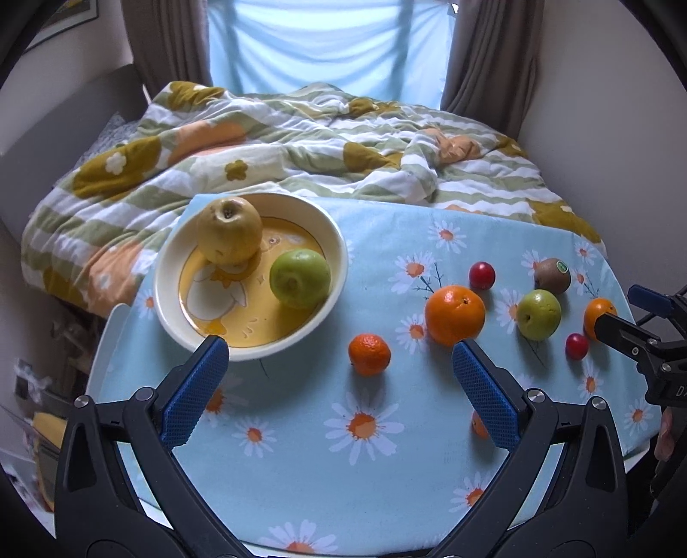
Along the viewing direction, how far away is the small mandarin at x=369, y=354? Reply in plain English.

The depth is 195 millimeters.

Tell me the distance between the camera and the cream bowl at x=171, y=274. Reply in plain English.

That's 242 millimeters.

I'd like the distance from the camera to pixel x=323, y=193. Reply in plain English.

It's roughly 616 millimeters from the lens.

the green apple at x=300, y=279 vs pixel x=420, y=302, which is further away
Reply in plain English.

Pixel x=420, y=302 is the more distant one.

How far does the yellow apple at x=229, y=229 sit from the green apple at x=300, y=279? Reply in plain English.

Roughly 87 millimeters in a straight line.

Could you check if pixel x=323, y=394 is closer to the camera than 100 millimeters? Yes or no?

no

